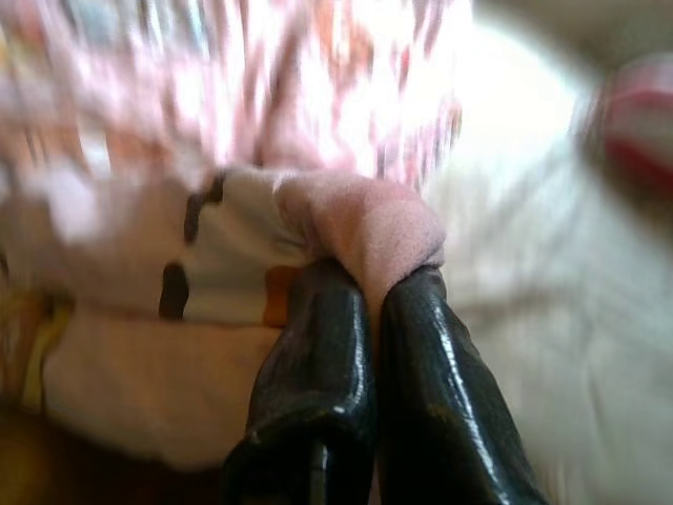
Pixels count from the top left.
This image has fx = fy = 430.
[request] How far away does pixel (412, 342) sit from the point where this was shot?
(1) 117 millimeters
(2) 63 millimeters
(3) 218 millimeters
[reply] 2
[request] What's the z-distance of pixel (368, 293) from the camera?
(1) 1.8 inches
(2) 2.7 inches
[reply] 2
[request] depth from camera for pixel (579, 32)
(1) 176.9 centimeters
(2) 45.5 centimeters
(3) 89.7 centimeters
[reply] 3
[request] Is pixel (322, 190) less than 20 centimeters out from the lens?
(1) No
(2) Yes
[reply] 2
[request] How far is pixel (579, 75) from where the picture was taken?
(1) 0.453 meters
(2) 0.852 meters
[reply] 2
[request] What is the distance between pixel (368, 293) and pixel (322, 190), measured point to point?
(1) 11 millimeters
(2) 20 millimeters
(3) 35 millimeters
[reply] 3
